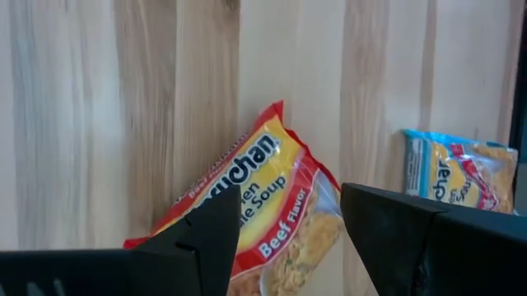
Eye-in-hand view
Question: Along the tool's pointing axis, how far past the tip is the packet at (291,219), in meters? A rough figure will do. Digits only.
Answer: 0.06

